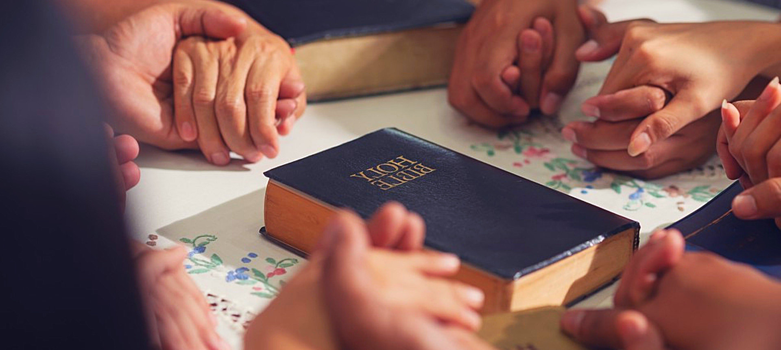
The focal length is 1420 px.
**Question:** camera distance: the dark blue book located at (457, 216) less than the surface at (685, 268)? Return a boolean.
**Answer:** false

**Question:** Give me the range from the camera to the surface at (371, 48).
**Answer:** 1029mm

**Question:** What depth would a depth sensor at the camera report for the surface at (494, 18)?
**Answer:** 998mm

**Question:** Guess how far the surface at (350, 125) is from the lens.
**Answer:** 989mm

**Question:** Estimate the distance that separates the surface at (371, 48) and the dark blue book located at (457, 216).
**Answer:** 304mm

